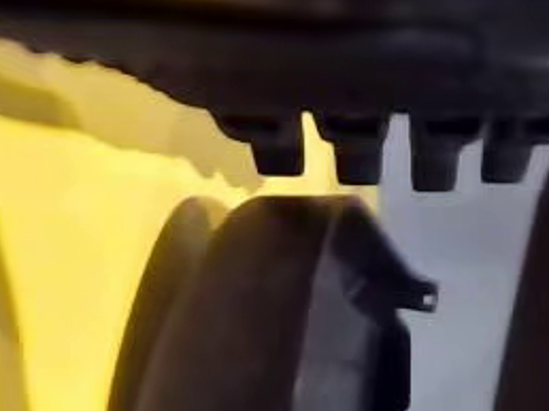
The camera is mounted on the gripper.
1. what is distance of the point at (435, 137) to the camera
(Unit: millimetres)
I'd say 119 millimetres.
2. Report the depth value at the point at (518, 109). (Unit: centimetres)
6.7 centimetres, roughly.
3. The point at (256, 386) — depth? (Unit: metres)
It's about 0.142 metres away.
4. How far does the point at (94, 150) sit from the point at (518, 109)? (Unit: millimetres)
Somewhere around 108 millimetres.
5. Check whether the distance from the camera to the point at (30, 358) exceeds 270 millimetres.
no
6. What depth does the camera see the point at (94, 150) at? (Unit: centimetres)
Roughly 15.3 centimetres.
